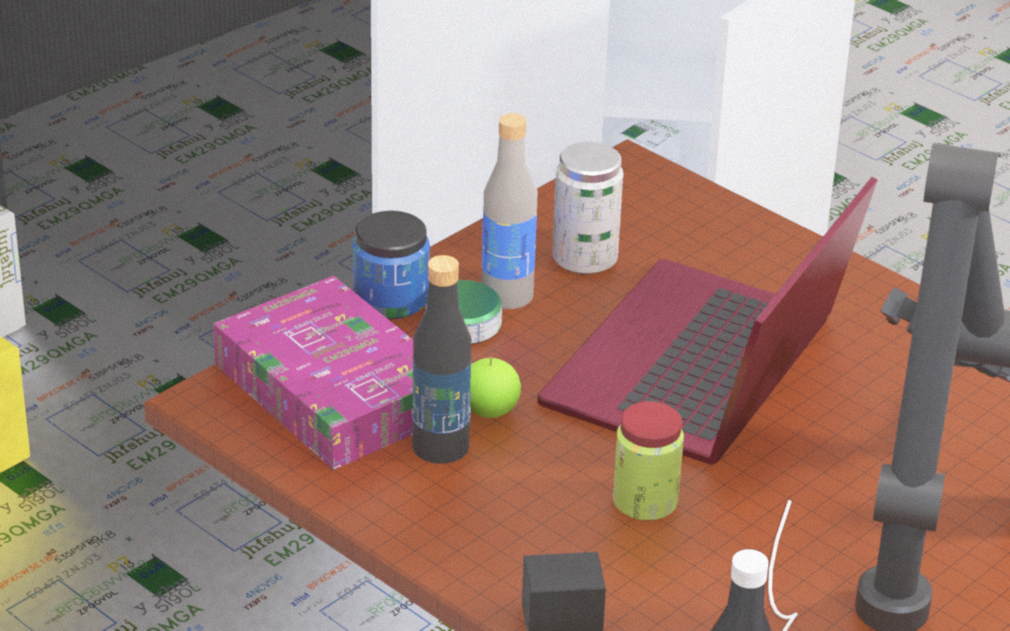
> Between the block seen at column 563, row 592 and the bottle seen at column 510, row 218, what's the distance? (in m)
Somewhere around 0.55m.
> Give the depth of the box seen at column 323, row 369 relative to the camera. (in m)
2.63m.
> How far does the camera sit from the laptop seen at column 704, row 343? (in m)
The camera is 2.76m from the laptop seen at column 704, row 343.
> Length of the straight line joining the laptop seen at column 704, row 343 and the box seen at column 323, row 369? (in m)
Just about 0.43m.
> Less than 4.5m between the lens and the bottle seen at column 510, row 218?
Yes.
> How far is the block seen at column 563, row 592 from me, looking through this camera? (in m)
Roughly 2.35m from the viewpoint.
